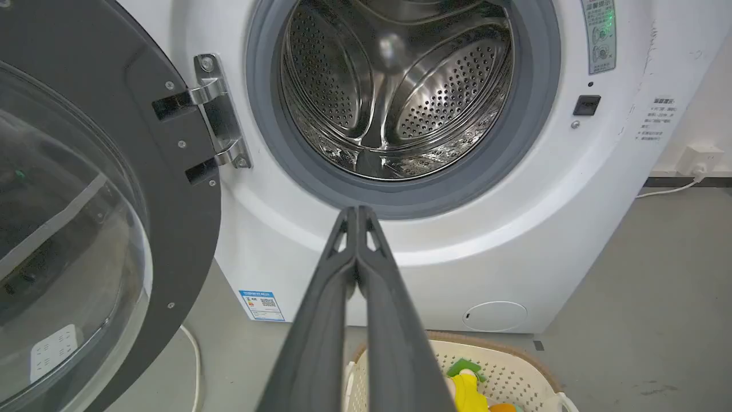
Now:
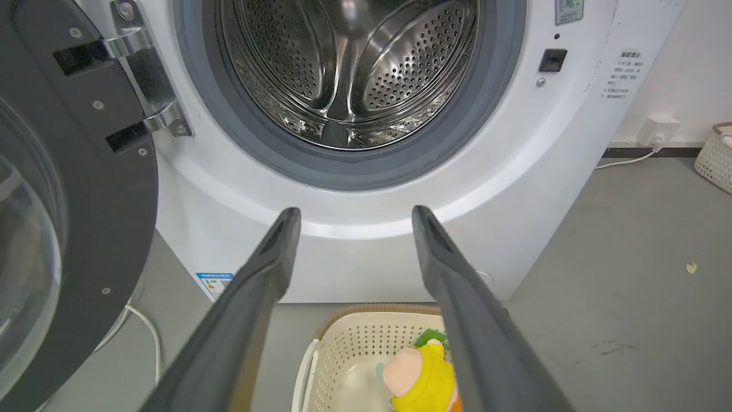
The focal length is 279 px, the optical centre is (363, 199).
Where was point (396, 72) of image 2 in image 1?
[428, 104]
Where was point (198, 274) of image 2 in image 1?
[241, 292]
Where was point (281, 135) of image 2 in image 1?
[324, 166]
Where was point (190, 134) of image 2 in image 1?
[249, 166]
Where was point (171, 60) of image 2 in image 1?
[240, 104]
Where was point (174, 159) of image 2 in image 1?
[234, 188]
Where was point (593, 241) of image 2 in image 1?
[632, 274]
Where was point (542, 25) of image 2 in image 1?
[576, 74]
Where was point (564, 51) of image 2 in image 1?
[597, 97]
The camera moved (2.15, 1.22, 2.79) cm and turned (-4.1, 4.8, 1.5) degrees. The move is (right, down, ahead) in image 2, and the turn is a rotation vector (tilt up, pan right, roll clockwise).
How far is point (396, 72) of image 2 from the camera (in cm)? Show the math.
Same point in image 1: (428, 104)
Lens distortion: small
Corrected for the turn = (428, 104) rotated by (4.1, -4.8, -1.5) degrees = (402, 81)
Parallax in y = 81 − 72 = 9 px, too small to triangulate
Depth ≈ 62.5 cm
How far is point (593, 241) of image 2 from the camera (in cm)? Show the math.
Same point in image 1: (632, 274)
Lens distortion: too large to triangulate
Depth ≈ 70.4 cm
